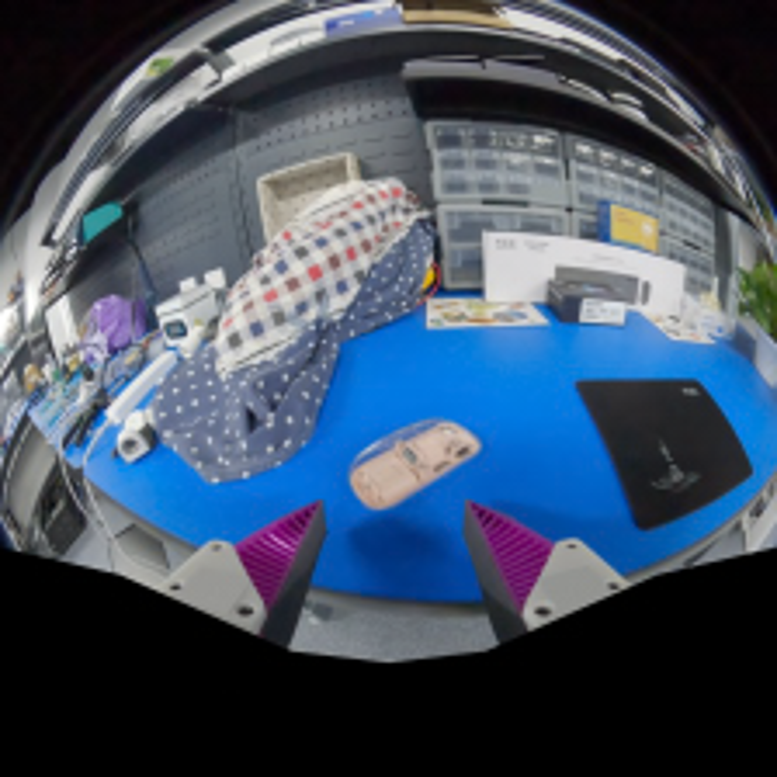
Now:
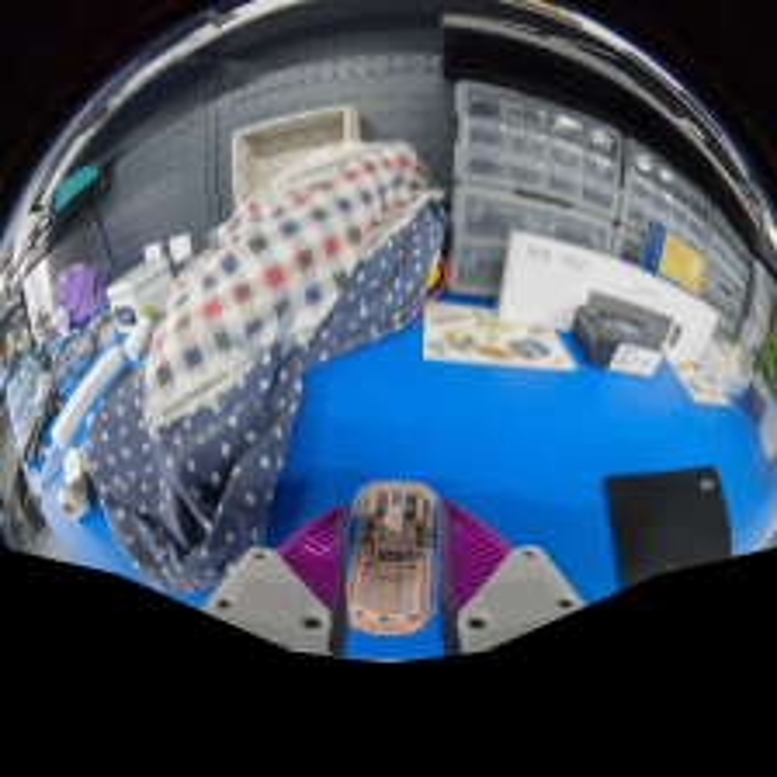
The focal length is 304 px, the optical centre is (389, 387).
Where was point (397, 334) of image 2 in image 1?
[406, 316]
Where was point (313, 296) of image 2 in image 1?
[342, 287]
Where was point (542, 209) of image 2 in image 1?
[506, 211]
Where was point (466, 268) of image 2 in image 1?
[455, 268]
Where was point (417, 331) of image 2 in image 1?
[421, 313]
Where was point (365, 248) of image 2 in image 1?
[375, 255]
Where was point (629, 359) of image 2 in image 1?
[596, 311]
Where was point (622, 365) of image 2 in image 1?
[591, 318]
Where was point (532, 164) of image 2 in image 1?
[492, 177]
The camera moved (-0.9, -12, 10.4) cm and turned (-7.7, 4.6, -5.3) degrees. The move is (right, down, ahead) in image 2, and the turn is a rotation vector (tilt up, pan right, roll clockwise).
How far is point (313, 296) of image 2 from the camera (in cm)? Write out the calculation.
Same point in image 1: (342, 287)
Lens distortion: small
Corrected for the turn = (342, 287) rotated by (7.7, -4.6, 5.3) degrees = (325, 232)
Parallax in y = 232 - 296 = -64 px
Pixels from centre = 232 - 387 = -155 px
Depth = (focal length * move down - pixels from centre * move ahead) / parallax = (304 * (-12) - (-155) * 10.4) / (-64) = (-3648 - (-1612)) / (-64) = -2036 / (-64) = 31.8 cm
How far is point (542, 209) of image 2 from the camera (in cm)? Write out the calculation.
Same point in image 1: (506, 211)
Lens distortion: too large to triangulate
Estimated depth ~ 37.2 cm
